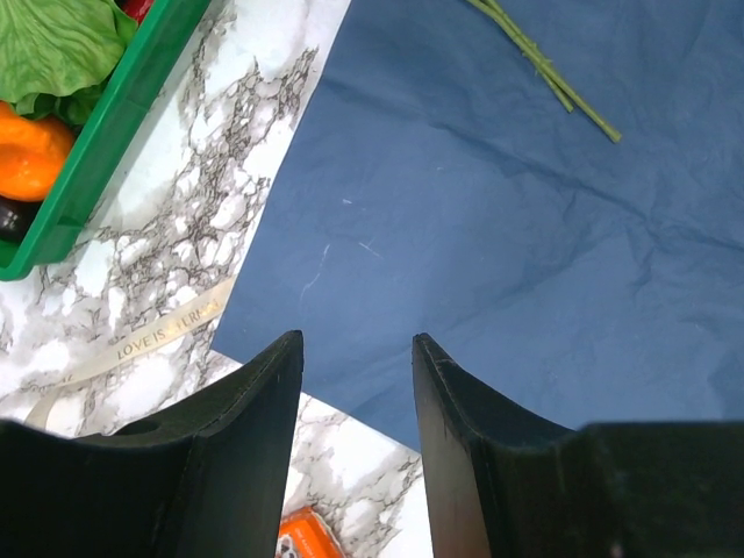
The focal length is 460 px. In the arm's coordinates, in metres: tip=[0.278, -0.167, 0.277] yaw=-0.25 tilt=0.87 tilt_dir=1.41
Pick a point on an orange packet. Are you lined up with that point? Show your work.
Orange packet: pixel (306, 537)
Going straight down, the gripper lands at: (400, 304)
Error right in the image: about -0.083 m
Error up in the image: about -0.208 m
Image right, in the arm's axes = (cos(yaw), sin(yaw)) = (cos(-0.25), sin(-0.25)) = (0.969, -0.247)
Image up, in the arm's axes = (-sin(yaw), cos(yaw)) = (0.247, 0.969)
Move = error right * image right + error up * image up = -0.083 * (0.969, -0.247) + (-0.208) * (0.247, 0.969) = (-0.132, -0.181) m
Goal = tip + move = (0.278, -0.167) + (-0.132, -0.181) = (0.146, -0.348) m
Distance to move = sqrt((-0.132)^2 + (-0.181)^2) = 0.224 m
Lined up (within 0.02 m)? 0.224 >= 0.02, so no
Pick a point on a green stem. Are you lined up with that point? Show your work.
Green stem: pixel (551, 72)
Going straight down, the gripper lands at: (400, 304)
Error right in the image: about 0.129 m
Error up in the image: about 0.195 m
Image right, in the arm's axes = (cos(yaw), sin(yaw)) = (cos(-0.25), sin(-0.25)) = (0.969, -0.247)
Image up, in the arm's axes = (-sin(yaw), cos(yaw)) = (0.247, 0.969)
Move = error right * image right + error up * image up = 0.129 * (0.969, -0.247) + 0.195 * (0.247, 0.969) = (0.173, 0.157) m
Goal = tip + move = (0.278, -0.167) + (0.173, 0.157) = (0.451, -0.010) m
Distance to move = sqrt(0.173^2 + 0.157^2) = 0.234 m
Lined up (within 0.02 m)? 0.234 >= 0.02, so no
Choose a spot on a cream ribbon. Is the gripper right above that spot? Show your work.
Cream ribbon: pixel (200, 310)
Going straight down, the gripper lands at: (400, 304)
Error right in the image: about -0.187 m
Error up in the image: about -0.007 m
Image right, in the arm's axes = (cos(yaw), sin(yaw)) = (cos(-0.25), sin(-0.25)) = (0.969, -0.247)
Image up, in the arm's axes = (-sin(yaw), cos(yaw)) = (0.247, 0.969)
Move = error right * image right + error up * image up = -0.187 * (0.969, -0.247) + (-0.007) * (0.247, 0.969) = (-0.183, 0.039) m
Goal = tip + move = (0.278, -0.167) + (-0.183, 0.039) = (0.095, -0.128) m
Distance to move = sqrt((-0.183)^2 + 0.039^2) = 0.187 m
Lined up (within 0.02 m)? 0.187 >= 0.02, so no
